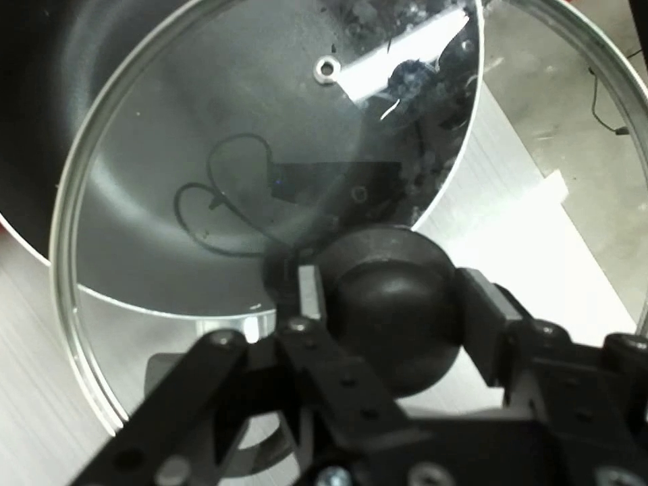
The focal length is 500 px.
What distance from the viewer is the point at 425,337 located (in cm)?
15.3

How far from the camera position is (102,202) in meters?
0.20

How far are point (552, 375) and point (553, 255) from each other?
27.0 centimetres

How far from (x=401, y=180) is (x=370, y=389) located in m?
0.13

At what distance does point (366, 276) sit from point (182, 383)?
71mm

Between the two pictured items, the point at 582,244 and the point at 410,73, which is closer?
the point at 410,73

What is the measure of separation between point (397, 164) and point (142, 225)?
11.1 cm

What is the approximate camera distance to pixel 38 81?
261mm

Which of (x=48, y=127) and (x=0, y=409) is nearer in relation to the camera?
(x=48, y=127)

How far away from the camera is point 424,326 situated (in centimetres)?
15.3

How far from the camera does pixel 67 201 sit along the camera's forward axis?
0.628 feet

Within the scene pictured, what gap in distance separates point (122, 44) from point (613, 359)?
28.6 cm

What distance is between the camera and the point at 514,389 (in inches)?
4.58

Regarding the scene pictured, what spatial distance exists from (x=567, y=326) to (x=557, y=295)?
0.074 feet

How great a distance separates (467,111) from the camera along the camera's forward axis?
0.21m

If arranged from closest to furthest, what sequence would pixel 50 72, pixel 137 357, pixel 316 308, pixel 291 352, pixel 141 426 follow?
pixel 141 426 → pixel 291 352 → pixel 316 308 → pixel 50 72 → pixel 137 357

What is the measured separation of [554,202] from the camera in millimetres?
349

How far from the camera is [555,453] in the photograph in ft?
0.27

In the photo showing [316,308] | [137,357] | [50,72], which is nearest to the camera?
[316,308]

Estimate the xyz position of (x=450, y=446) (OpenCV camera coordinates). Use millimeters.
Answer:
(23, 37, 91)

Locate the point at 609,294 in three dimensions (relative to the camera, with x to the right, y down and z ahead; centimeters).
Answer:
(19.7, 3.6, 35.5)

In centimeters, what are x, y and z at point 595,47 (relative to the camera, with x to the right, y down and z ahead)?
(10.3, -7.5, 19.6)

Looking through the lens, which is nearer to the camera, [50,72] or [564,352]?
[564,352]
